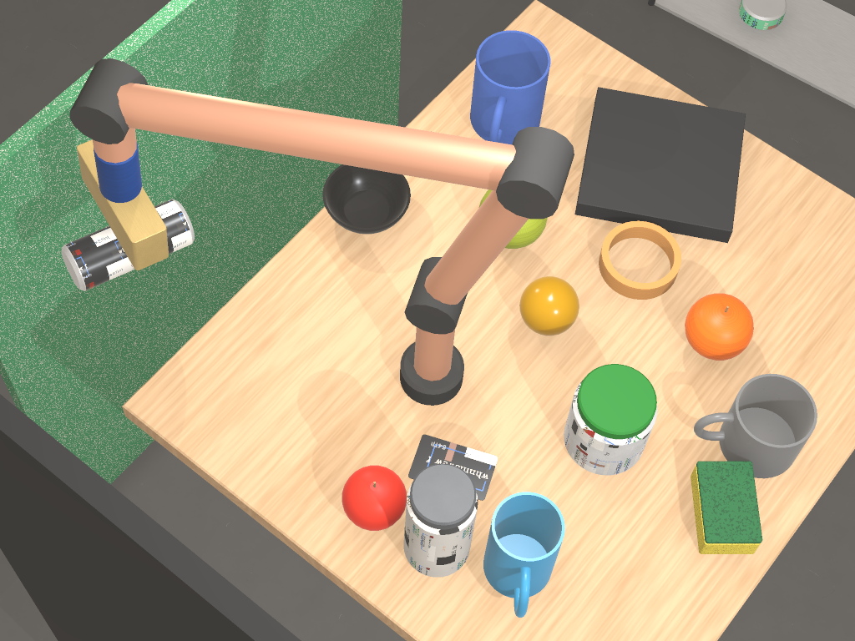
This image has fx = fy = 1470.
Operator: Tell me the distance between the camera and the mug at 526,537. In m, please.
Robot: 1.54 meters
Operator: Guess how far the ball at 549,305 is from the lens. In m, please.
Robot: 1.61 meters
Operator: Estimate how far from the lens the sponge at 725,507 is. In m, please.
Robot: 1.52 meters
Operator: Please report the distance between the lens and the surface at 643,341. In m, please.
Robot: 1.66 meters
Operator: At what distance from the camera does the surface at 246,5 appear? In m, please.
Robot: 1.77 meters
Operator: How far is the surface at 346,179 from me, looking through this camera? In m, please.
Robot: 1.73 meters
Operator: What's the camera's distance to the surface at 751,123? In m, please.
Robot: 2.68 meters
